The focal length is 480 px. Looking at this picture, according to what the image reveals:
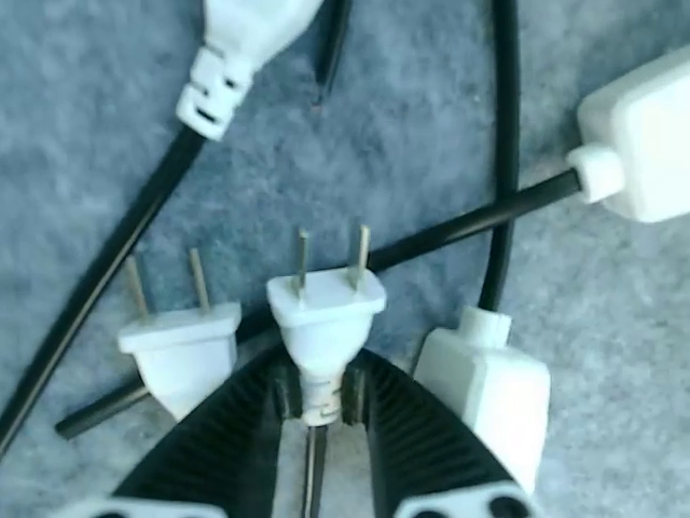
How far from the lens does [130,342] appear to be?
3.82 inches

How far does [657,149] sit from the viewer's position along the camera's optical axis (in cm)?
9.3

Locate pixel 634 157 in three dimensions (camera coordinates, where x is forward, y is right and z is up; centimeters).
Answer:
(9.4, 5.3, 2.0)

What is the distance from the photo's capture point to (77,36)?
3.55 inches

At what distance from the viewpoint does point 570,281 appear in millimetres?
119

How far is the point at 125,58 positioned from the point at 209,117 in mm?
20

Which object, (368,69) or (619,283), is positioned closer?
(368,69)

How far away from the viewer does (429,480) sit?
81 mm

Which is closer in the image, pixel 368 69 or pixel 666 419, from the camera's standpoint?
pixel 368 69

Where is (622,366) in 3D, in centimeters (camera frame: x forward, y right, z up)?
(12.8, 7.0, -2.8)

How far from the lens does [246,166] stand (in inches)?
3.99

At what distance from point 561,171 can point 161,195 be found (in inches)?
3.43

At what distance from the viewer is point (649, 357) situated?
0.421ft

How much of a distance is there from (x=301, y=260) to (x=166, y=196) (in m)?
0.030

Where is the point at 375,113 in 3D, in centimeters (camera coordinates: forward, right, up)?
(10.2, 0.4, 3.0)

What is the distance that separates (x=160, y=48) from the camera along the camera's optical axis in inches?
3.65

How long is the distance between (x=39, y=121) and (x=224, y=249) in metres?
0.042

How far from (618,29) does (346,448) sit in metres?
0.116

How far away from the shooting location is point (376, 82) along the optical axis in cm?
10.0

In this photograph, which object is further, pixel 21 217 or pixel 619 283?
pixel 619 283

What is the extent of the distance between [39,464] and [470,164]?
4.88 inches
